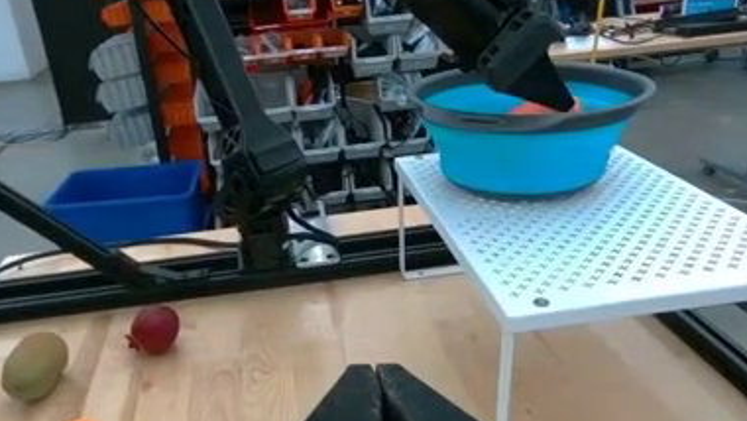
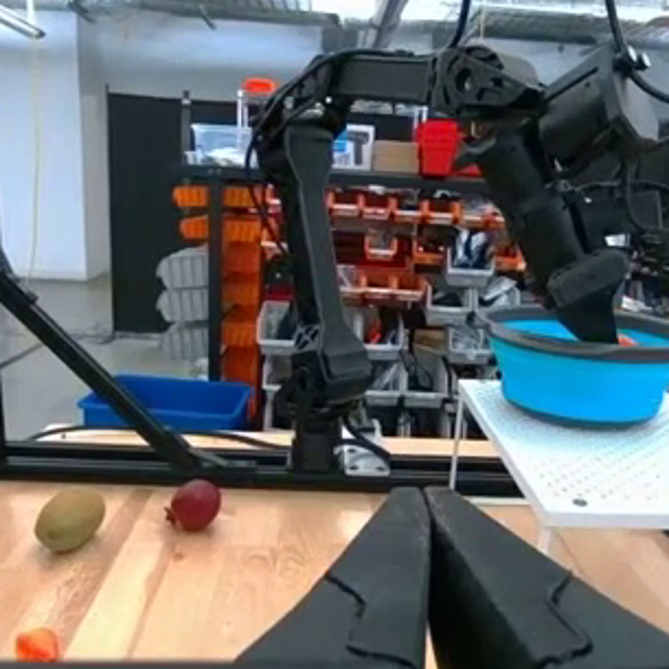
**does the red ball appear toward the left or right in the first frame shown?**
left

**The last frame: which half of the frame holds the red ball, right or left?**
left

